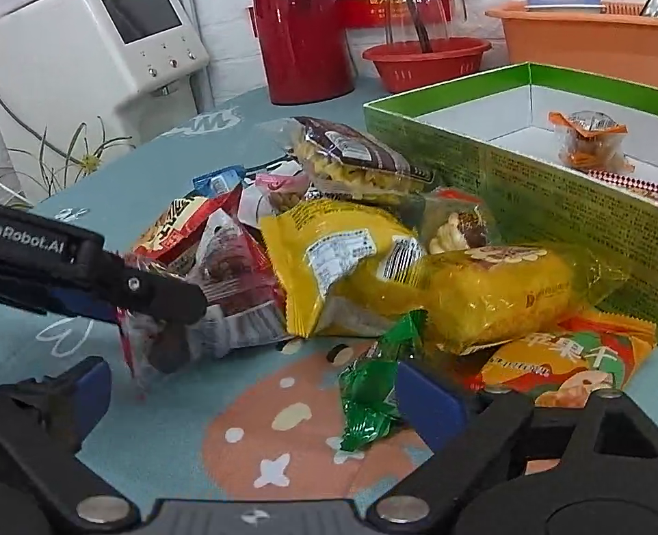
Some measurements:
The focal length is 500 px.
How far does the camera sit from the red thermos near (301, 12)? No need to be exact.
67 centimetres.
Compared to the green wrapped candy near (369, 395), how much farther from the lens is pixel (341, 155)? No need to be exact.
9 centimetres.
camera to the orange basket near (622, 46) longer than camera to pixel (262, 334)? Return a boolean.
True
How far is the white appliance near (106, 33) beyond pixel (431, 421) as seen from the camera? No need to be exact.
57 centimetres.
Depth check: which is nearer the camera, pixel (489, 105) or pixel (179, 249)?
Pixel (179, 249).
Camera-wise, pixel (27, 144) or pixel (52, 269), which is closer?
Pixel (52, 269).
